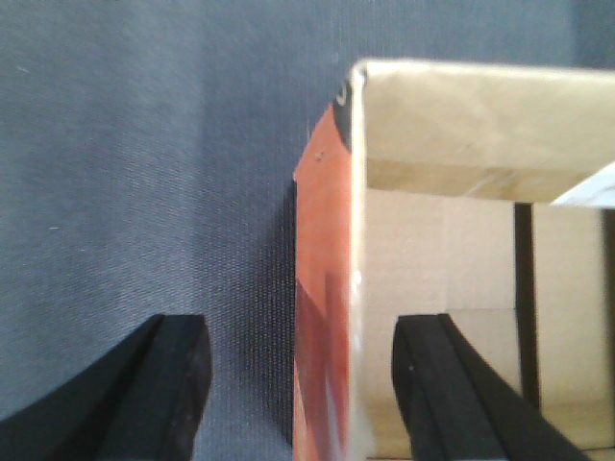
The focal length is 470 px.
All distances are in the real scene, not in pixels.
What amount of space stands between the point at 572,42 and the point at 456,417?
0.280 metres

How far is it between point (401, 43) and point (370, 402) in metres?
0.202

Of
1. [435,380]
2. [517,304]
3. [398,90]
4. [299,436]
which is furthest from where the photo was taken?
[517,304]

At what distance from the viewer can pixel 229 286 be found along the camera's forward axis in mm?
249

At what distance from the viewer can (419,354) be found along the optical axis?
0.092m

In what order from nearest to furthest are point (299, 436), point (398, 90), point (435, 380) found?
point (435, 380)
point (398, 90)
point (299, 436)

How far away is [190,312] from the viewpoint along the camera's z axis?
25.0 centimetres

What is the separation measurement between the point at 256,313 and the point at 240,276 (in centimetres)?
2.1

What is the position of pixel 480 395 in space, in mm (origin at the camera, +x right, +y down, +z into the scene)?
(31, 31, 80)

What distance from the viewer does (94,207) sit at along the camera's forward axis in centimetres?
24.7

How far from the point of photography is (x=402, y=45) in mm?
273

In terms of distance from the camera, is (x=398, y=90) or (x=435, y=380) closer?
(x=435, y=380)

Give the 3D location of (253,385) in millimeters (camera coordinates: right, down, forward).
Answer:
(-22, 93, 250)

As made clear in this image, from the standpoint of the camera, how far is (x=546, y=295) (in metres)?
0.276

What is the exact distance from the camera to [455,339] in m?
0.096

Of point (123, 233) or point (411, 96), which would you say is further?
point (123, 233)

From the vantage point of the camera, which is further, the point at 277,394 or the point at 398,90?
the point at 277,394

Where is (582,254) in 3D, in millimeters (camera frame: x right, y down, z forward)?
(167, 27, 278)

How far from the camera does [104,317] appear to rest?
0.244m

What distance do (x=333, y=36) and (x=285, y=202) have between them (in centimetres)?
9.8

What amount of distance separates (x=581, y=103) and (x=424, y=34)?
16.0 centimetres

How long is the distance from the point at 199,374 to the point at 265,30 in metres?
0.214

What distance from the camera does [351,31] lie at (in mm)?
269
